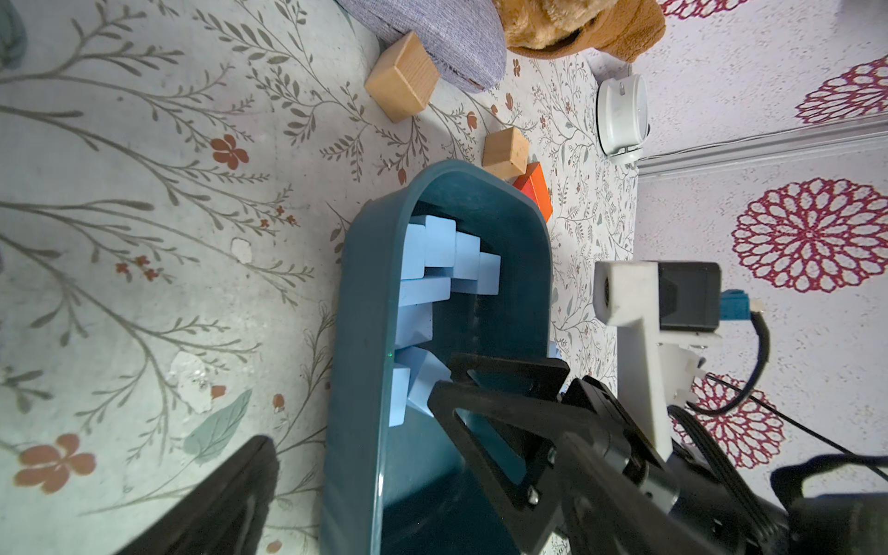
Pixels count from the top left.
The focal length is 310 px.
How far do I shift left or right to line up with the cube at (402, 79) (cm)?

left 1.1 cm

From the end effector's own viewpoint, up or down to point at the dark teal tray at (402, 502)?

down

what's the side-to-side gap from the fingers to the small blue block at (402, 409)
Answer in cm.

left 1.1 cm

